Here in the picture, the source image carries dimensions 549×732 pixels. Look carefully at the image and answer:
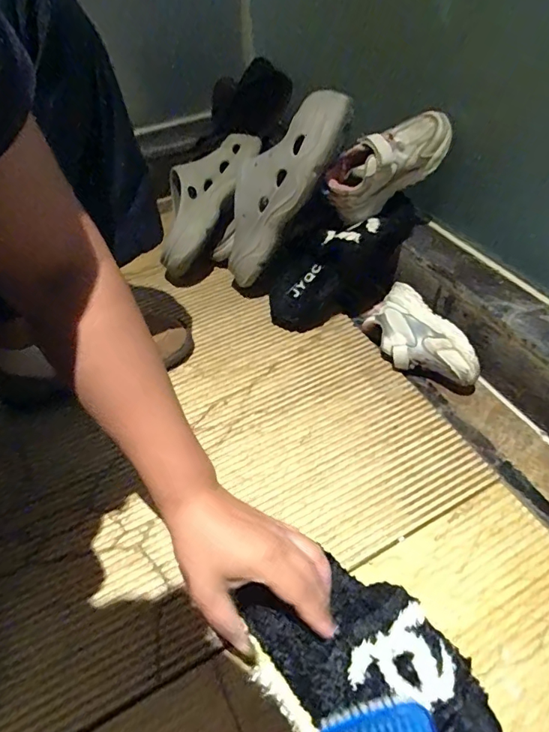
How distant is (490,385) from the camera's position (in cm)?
60.7

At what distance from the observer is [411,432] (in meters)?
0.561

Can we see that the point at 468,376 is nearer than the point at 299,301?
Yes

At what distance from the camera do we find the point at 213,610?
0.354m

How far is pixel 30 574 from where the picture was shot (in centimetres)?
47.3

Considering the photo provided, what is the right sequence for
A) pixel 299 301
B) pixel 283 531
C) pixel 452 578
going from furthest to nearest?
pixel 299 301 → pixel 452 578 → pixel 283 531

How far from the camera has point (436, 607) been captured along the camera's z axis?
43.5cm

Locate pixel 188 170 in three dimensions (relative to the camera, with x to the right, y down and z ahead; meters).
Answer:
(-0.133, -0.302, 0.715)

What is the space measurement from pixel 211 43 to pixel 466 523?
0.928 meters

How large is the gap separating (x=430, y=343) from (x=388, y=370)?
0.217 feet

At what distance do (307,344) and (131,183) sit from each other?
31.5cm

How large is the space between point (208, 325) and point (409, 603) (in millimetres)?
470

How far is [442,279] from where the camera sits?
614mm

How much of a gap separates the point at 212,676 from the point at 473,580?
0.856 ft

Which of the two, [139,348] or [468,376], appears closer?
[139,348]

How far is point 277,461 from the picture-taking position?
1.805 feet

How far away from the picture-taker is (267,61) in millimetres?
845

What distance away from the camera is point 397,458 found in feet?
1.778

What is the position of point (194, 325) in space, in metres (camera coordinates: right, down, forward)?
(-0.121, -0.062, 0.703)

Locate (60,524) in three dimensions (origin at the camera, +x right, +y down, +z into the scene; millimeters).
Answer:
(-234, 174, 506)

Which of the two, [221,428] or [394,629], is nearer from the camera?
[394,629]

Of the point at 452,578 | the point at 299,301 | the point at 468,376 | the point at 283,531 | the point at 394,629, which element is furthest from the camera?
the point at 299,301

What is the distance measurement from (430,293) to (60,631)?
0.587 m
